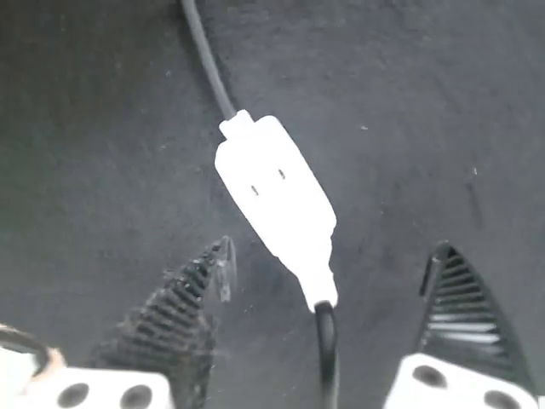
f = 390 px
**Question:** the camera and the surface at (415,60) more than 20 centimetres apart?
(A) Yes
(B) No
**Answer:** B

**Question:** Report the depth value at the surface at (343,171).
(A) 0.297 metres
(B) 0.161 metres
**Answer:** B

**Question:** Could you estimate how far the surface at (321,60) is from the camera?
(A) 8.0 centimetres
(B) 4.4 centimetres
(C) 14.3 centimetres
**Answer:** C

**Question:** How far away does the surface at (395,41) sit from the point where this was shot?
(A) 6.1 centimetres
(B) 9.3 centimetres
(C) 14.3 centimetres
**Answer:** C

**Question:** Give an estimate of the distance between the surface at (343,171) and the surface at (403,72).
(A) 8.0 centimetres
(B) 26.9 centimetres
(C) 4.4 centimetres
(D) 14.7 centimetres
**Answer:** C

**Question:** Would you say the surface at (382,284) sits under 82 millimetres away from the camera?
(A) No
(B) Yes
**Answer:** A

